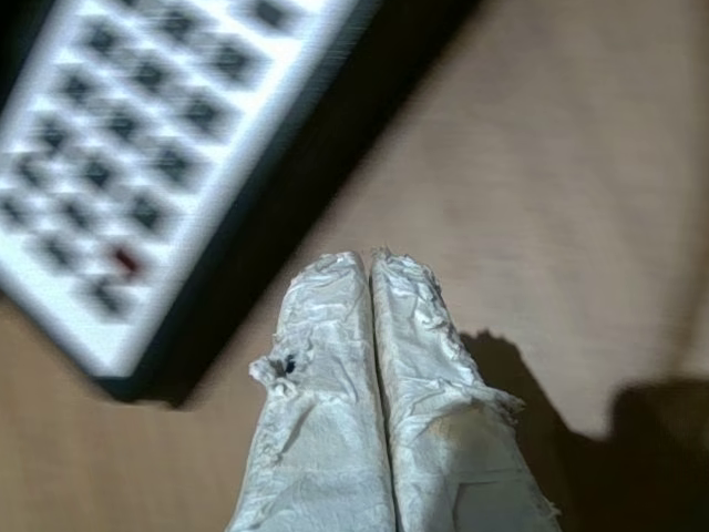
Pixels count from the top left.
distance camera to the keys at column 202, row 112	7.1 inches
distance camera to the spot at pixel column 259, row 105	6.9 inches
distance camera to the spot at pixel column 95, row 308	7.5 inches
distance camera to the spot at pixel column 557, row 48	7.5 inches
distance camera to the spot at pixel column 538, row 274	7.4 inches
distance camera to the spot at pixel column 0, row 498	9.2 inches
